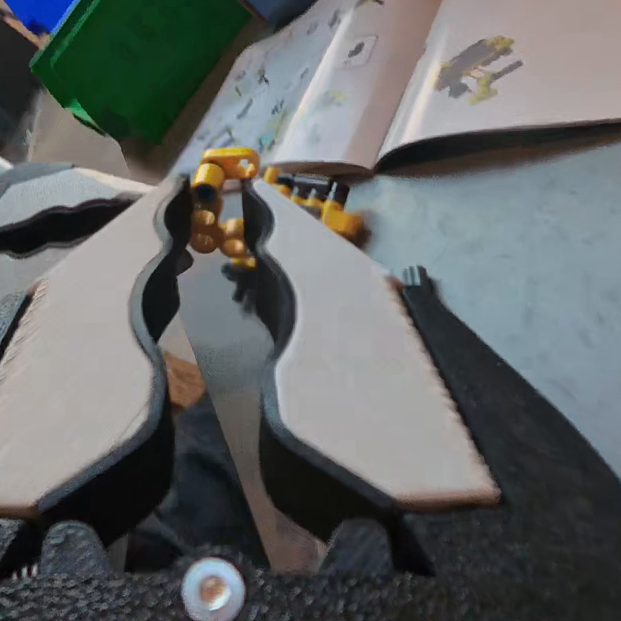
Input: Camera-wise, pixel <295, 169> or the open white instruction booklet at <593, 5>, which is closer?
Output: Going with the open white instruction booklet at <593, 5>.
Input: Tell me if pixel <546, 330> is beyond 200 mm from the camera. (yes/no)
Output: no
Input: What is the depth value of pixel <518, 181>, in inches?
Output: I'd say 7.0 in.
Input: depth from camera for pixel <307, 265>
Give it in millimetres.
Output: Depth: 103 mm.
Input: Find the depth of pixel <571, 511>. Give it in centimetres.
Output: Roughly 7.2 cm from the viewpoint.
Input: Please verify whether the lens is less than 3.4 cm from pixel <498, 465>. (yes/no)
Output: no
